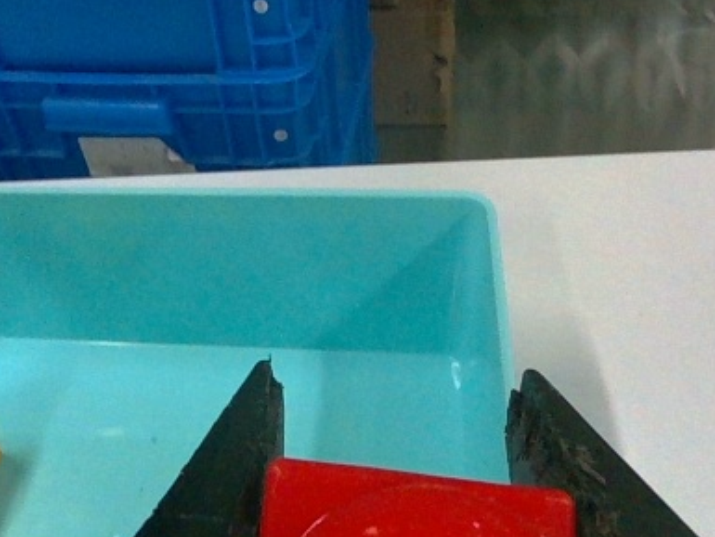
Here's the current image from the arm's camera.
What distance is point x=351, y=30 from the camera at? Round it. roughly 75 cm
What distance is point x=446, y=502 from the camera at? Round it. roughly 7 cm
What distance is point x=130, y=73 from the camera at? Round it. roughly 55 cm
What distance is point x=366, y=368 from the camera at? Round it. roughly 38 cm
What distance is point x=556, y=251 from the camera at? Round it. roughly 46 cm
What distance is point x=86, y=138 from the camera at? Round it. roughly 60 cm
